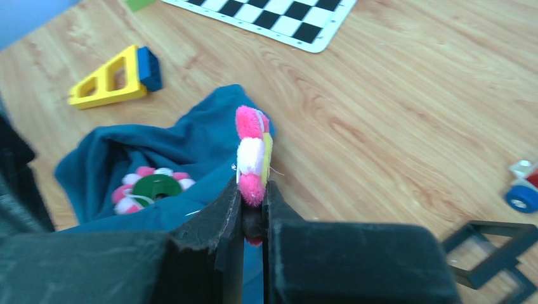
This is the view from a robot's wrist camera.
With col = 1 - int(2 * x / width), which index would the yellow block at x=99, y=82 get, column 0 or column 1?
Column 1
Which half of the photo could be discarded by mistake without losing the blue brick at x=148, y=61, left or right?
Right
